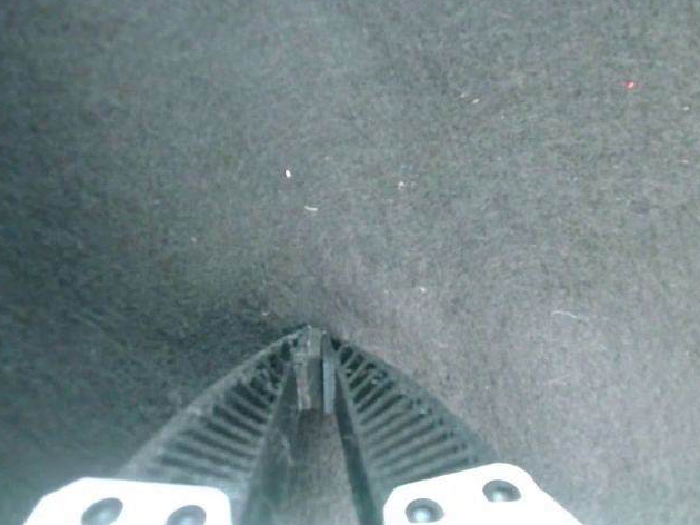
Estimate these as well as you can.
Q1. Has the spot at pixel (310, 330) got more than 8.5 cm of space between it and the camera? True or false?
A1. true

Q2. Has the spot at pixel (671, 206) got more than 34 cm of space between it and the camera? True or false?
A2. false

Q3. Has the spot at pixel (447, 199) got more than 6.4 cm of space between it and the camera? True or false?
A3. true

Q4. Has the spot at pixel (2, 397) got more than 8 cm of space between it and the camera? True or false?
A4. true

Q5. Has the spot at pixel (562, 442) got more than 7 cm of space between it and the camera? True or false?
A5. true

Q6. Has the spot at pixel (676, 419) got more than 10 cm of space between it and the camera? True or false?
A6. true

